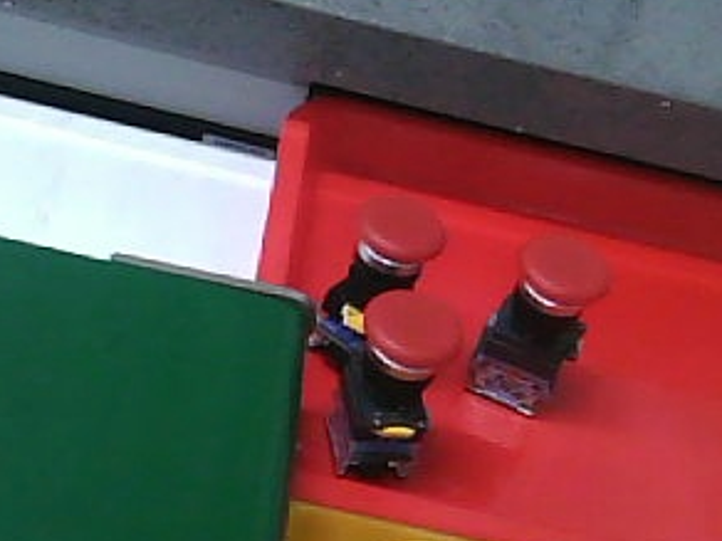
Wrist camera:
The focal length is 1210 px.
Depth estimate for the spot at pixel 619,144, please. In millimeters, please. A rough figure will do.
607 mm
How far is the spot at pixel 30,119 from me, looking through this camera, in millimeters? A rough figure will do.
606 mm
Given the spot at pixel 352,112 and the spot at pixel 164,470, return the one farther from the camera.
the spot at pixel 352,112
Give me the depth of the spot at pixel 619,352. In millimeters, please. A rough figure will do.
590 mm
Estimate the distance between the camera and the spot at pixel 102,211. In millimeters, please. A rough figure will do.
570 mm
Along the viewing direction, how far away is the spot at pixel 691,109, in millimeters? A rough figure will do.
591 mm
